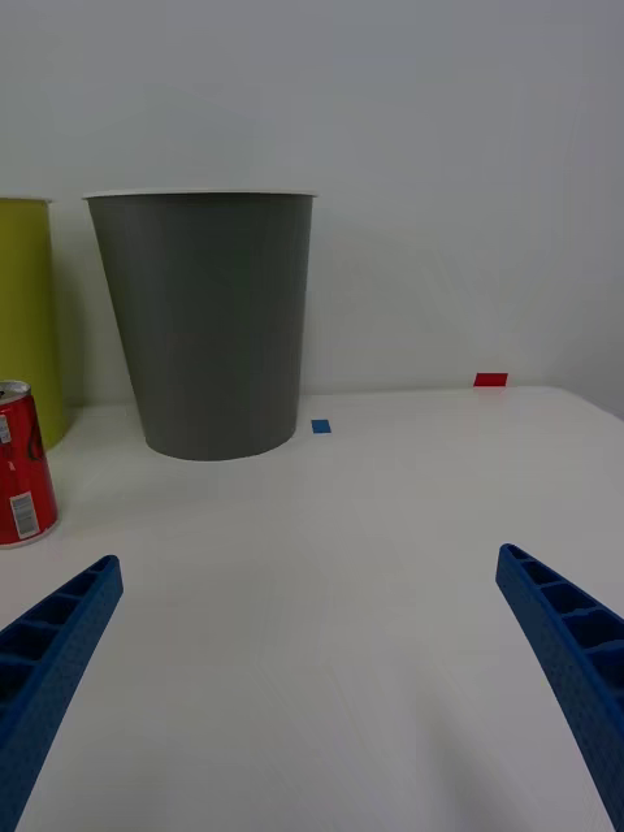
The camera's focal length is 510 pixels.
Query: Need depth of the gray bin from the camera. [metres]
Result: approximately 0.416 meters
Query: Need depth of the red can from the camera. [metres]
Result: approximately 0.332 meters
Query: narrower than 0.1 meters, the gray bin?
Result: no
